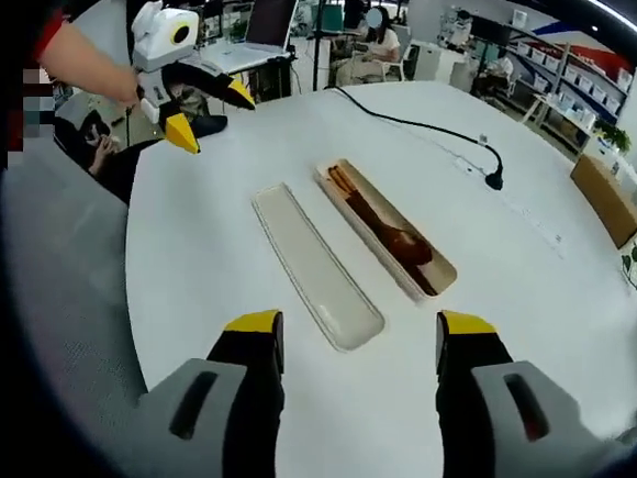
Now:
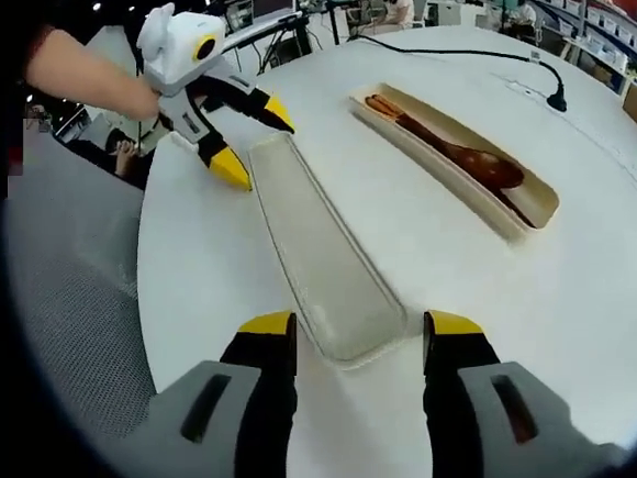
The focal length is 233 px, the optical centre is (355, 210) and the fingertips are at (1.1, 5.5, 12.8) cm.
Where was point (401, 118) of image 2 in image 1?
[352, 194]
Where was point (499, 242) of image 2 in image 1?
[408, 301]
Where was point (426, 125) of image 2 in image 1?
[370, 204]
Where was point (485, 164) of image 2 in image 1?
[405, 245]
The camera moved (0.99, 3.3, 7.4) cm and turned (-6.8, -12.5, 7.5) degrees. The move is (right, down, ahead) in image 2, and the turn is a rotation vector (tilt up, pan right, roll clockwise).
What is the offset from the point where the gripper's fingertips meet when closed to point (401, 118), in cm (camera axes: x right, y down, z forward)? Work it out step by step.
Match in image 1: (352, 194)
Lens distortion: too large to triangulate
Depth by eye: about 22.3 cm
Right of the camera: about 4.7 cm
Down from the camera: about -9.5 cm
Offset = (right, down, depth) - fingertips = (4.7, -9.5, 22.3) - (1.1, 5.5, 12.8) = (3.6, -15.0, 9.5) cm
Between the fingers? no
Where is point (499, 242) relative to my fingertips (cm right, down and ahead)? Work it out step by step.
Match in image 1: (408, 301)
Lens distortion: too large to triangulate
Depth by eye: about 13.9 cm
Right of the camera: about 10.0 cm
Down from the camera: about 2.2 cm
Offset = (right, down, depth) - fingertips = (10.0, 2.2, 13.9) - (1.1, 5.5, 12.8) = (8.9, -3.3, 1.1) cm
Between the fingers? no
